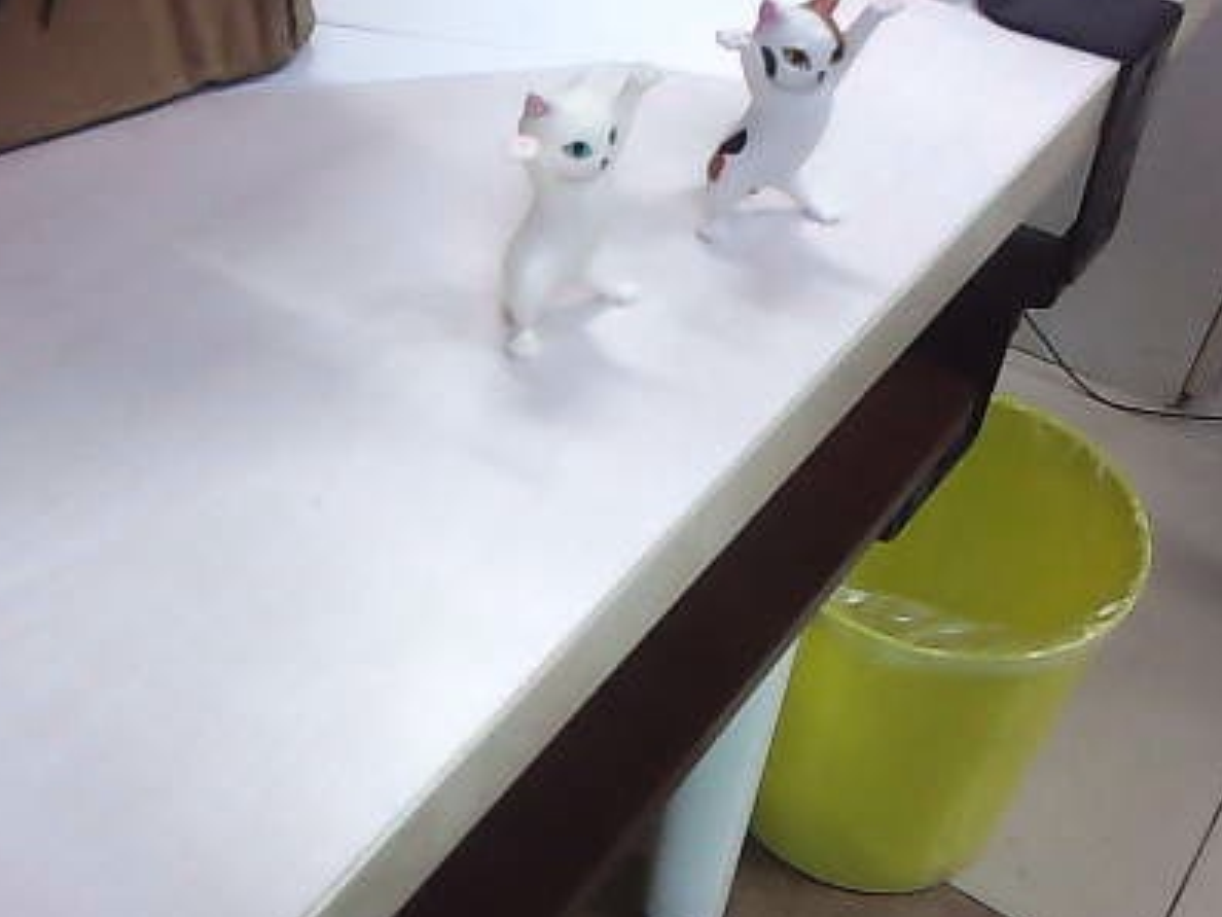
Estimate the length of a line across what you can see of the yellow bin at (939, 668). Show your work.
Physical size ≈ 33.7 cm
Opposite edges: (813, 873), (1080, 436)
Size in pixels = √((1080 − 813)² + (873 − 436)²) = 512 px
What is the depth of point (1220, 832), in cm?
99.2
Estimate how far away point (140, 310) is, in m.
0.311
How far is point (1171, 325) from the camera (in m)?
1.278
